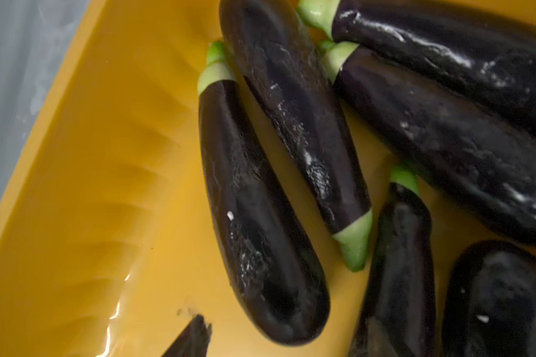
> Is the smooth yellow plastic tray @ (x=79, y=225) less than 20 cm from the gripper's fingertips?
Yes
